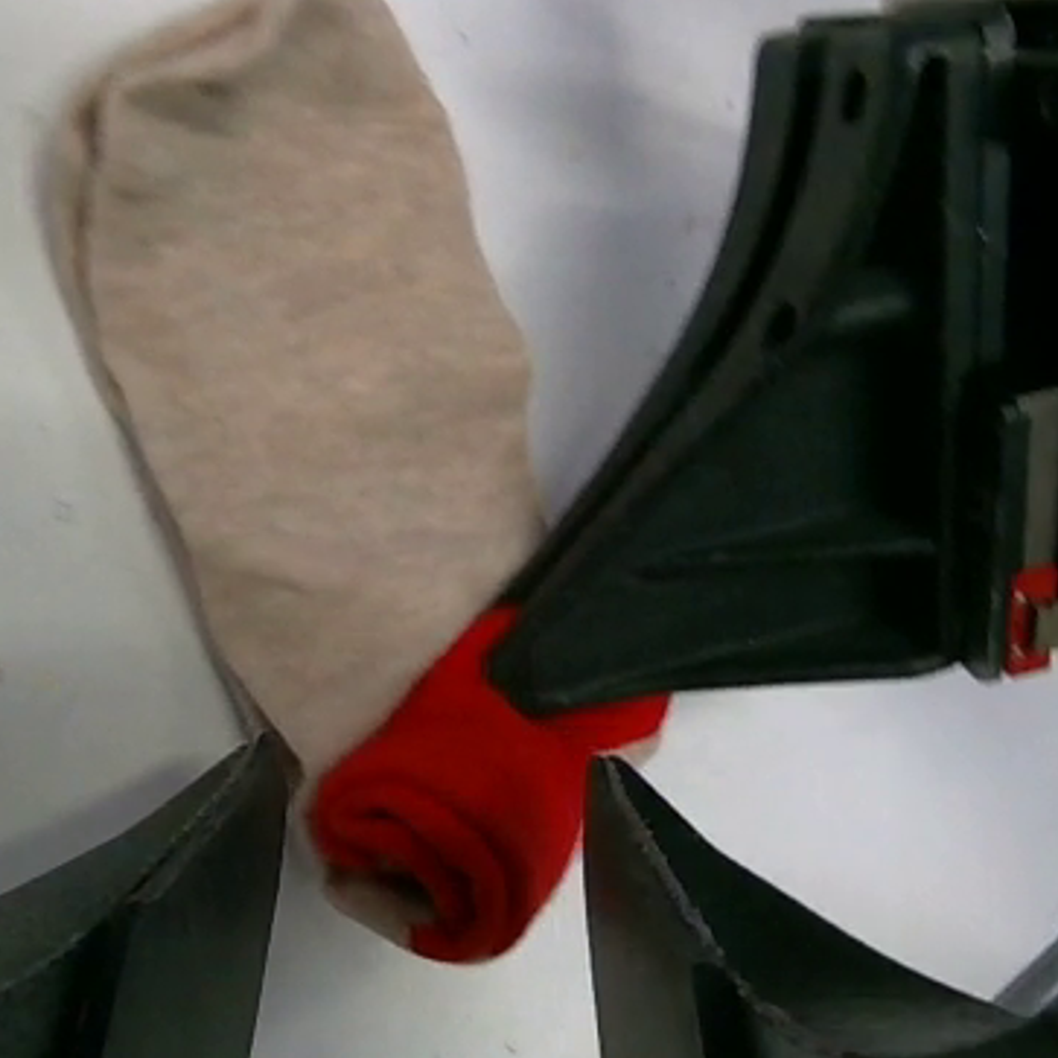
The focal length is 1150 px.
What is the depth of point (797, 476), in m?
0.186
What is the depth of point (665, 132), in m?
0.276
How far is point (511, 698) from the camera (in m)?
0.198
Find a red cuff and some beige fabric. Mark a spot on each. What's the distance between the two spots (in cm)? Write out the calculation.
Red cuff: pixel (459, 805), depth ≈ 16.8 cm
Beige fabric: pixel (301, 339), depth ≈ 18.8 cm
Gap across the image ≈ 7.8 cm
Depth gap = 18.8 − 16.8 = 2.0 cm
Total distance = √(gap across the image² + depth gap²) = √(7.8² + 2.0²) = 8.1 cm
